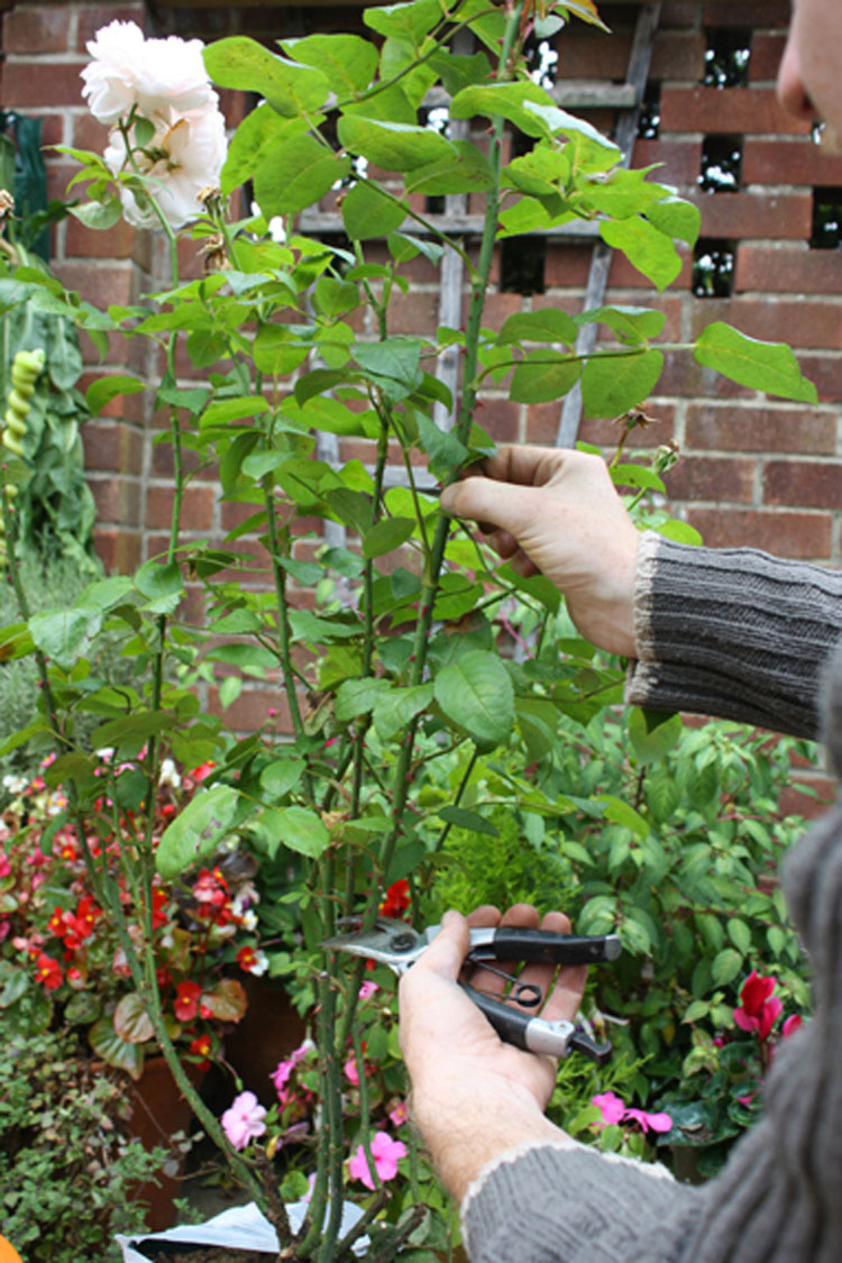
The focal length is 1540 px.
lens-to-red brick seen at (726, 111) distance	7.0 feet
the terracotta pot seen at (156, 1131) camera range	5.4 feet
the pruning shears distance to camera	3.3 feet
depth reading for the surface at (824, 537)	6.9 feet
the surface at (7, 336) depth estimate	7.0 feet
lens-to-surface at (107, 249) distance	7.2 feet
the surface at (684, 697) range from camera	3.5 feet
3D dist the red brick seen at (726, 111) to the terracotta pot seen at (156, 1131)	5.0 feet
